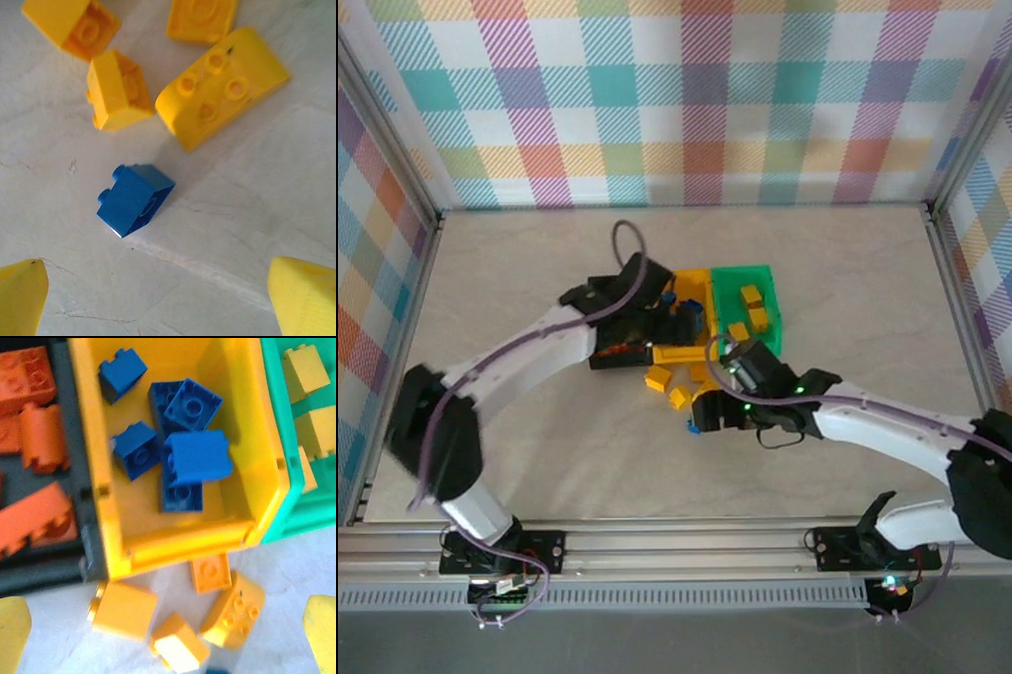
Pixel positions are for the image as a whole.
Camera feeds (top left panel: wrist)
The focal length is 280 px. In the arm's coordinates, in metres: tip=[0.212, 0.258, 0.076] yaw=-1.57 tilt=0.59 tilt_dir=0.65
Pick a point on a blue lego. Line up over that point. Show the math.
Blue lego: pixel (136, 199)
Spot straight below the gripper: (199, 231)
Error right in the picture ≈ -0.023 m
Error up in the picture ≈ 0.020 m
Picture right, in the arm's axes = (cos(yaw), sin(yaw)) = (cos(-1.57), sin(-1.57)) = (0.001, -1.000)
Picture up, in the arm's axes = (-sin(yaw), cos(yaw)) = (1.000, 0.001)
Move = error right × picture right + error up × picture up = -0.023 × (0.001, -1.000) + 0.020 × (1.000, 0.001) = (0.020, 0.023) m
Target = tip + move = (0.212, 0.258) + (0.020, 0.023) = (0.232, 0.281) m
Distance to move = √(0.020² + 0.023²) = 0.030 m
Already lined up (within 0.02 m)? 0.030 ≥ 0.02, so no
